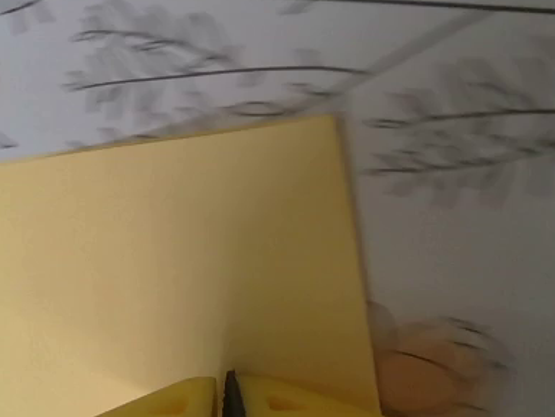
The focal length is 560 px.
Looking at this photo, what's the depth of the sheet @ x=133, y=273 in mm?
approx. 94 mm
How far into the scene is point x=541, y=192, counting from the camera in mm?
approx. 74 mm
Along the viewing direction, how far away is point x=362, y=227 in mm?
approx. 81 mm
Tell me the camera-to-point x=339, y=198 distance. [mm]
approx. 81 mm
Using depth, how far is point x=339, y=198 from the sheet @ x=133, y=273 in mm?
approx. 38 mm
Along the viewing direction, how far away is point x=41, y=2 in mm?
approx. 88 mm
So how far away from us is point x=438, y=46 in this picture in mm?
approx. 73 mm
